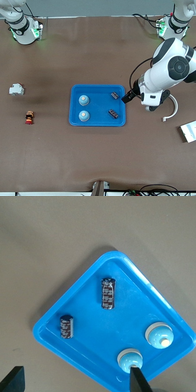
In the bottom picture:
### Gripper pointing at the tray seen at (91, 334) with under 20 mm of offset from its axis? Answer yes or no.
no

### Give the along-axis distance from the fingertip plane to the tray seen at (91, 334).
approximately 10.7 in

